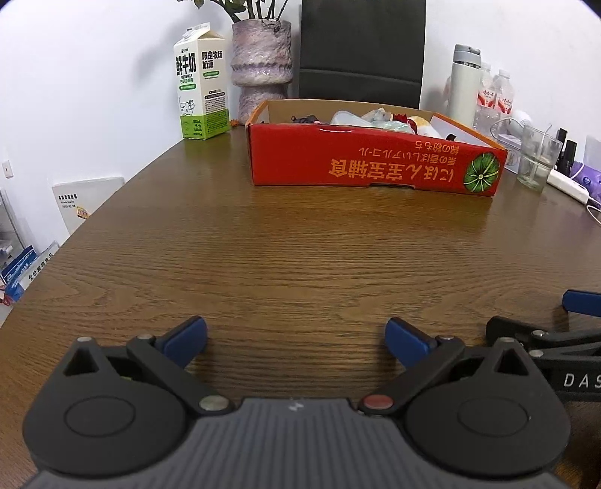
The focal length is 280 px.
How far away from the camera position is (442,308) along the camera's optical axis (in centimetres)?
17.0

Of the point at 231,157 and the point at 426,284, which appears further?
the point at 231,157

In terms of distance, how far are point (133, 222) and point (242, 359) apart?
0.649 feet

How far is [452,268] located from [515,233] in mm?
135

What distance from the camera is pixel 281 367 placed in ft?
0.46

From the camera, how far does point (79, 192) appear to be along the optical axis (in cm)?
79.9

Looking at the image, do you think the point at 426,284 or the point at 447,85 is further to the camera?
the point at 447,85

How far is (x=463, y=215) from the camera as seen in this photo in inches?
10.69

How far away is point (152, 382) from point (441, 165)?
336 millimetres

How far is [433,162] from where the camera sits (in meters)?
0.29

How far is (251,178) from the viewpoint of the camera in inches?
12.92

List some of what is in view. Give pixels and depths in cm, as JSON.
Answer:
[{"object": "milk carton", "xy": [201, 102], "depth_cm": 43.8}, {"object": "wooden table", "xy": [300, 245], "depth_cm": 22.4}]

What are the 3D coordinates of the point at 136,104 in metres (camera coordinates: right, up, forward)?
(-0.460, 0.421, 0.624)

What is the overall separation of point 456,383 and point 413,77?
590 mm

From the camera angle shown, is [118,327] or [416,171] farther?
[416,171]

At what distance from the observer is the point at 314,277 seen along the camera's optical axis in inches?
7.67

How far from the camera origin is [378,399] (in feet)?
0.20

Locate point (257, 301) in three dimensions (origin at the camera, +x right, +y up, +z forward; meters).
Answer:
(-0.026, -0.032, 0.177)
